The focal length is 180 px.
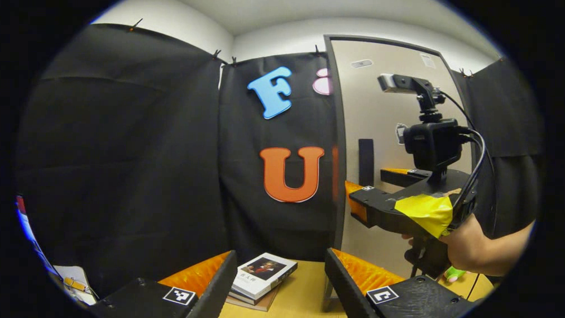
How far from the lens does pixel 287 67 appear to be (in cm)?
93.8

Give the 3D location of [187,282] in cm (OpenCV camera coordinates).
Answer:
(-6.0, 8.5, 7.3)

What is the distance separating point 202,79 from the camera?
0.811 m

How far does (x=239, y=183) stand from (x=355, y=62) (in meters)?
0.747

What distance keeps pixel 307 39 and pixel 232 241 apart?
155.7cm

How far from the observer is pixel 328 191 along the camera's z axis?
746 mm

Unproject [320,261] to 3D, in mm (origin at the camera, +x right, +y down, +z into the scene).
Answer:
(183, 549, 708)

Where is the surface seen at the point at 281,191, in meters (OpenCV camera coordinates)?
(-0.004, 0.167, 0.797)

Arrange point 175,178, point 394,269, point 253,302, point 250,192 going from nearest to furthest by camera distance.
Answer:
1. point 394,269
2. point 253,302
3. point 175,178
4. point 250,192

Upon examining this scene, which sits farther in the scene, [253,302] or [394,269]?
[253,302]

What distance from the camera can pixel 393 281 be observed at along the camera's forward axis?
6.8 cm

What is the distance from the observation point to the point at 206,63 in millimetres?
828

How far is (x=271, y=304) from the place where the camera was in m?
0.388

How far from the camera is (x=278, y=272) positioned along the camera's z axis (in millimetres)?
476

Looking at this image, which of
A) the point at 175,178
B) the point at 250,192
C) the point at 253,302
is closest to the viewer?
the point at 253,302

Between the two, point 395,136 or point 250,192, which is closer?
point 395,136

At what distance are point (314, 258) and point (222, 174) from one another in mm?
659

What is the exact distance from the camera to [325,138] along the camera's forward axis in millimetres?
802

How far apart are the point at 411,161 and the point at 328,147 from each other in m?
0.500

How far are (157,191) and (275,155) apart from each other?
562 millimetres

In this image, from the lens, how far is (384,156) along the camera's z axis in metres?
0.312

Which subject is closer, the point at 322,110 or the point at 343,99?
the point at 343,99

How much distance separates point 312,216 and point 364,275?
692 millimetres
